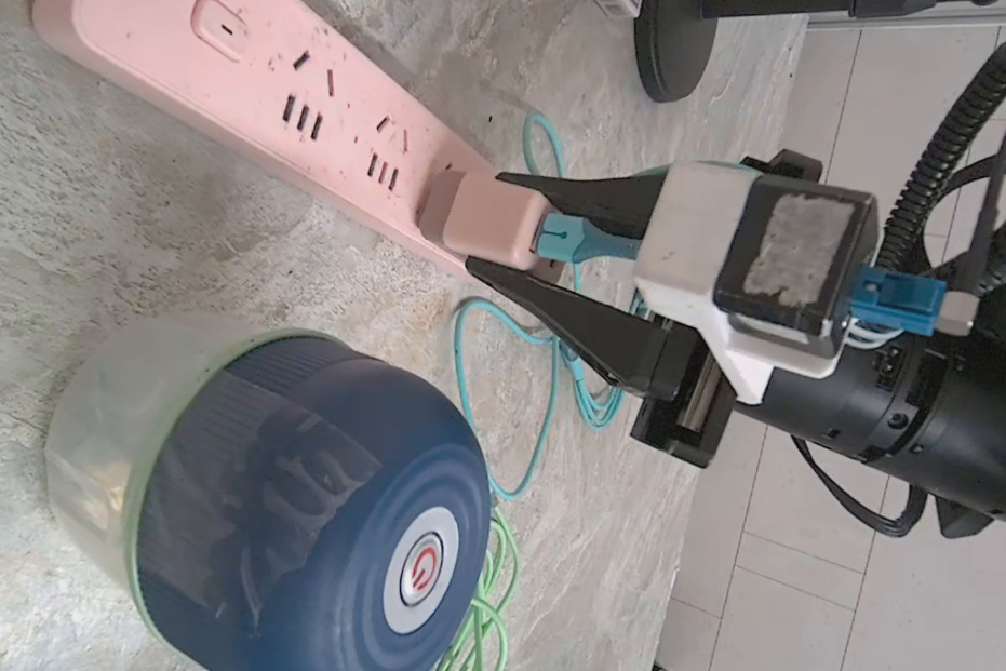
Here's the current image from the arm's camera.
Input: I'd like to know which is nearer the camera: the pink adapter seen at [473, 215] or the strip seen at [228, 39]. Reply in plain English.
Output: Measured from the camera, the closer of the pink adapter seen at [473, 215] and the strip seen at [228, 39] is the strip.
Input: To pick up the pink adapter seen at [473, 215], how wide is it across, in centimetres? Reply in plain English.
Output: The breadth of the pink adapter seen at [473, 215] is about 3.1 centimetres.
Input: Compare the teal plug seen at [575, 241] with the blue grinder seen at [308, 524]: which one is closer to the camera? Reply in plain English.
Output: Between the teal plug seen at [575, 241] and the blue grinder seen at [308, 524], the one closer to the camera is the blue grinder.
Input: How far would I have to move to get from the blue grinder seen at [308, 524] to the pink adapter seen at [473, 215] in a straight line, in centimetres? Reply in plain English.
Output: The distance from the blue grinder seen at [308, 524] to the pink adapter seen at [473, 215] is 15.8 centimetres.
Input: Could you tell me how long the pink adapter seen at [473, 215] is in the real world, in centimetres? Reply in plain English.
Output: At full length, the pink adapter seen at [473, 215] measures close to 4.6 centimetres.
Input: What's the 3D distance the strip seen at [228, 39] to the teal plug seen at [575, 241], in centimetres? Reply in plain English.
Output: The teal plug seen at [575, 241] lies at a distance from the strip seen at [228, 39] of about 14.1 centimetres.
